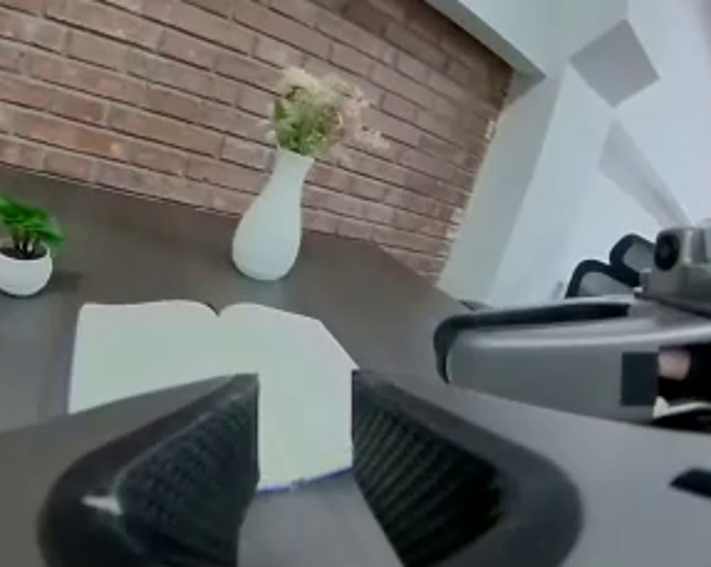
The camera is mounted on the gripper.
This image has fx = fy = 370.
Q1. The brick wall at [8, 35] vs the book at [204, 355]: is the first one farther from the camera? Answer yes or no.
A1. Yes.

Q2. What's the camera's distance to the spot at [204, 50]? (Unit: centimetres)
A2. 61.5 centimetres.

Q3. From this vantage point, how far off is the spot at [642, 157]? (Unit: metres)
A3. 1.669 metres.

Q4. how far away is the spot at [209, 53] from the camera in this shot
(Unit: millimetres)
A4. 623 millimetres.

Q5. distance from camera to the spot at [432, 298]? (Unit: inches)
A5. 31.6 inches.

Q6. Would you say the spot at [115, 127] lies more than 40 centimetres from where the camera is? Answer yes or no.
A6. Yes.

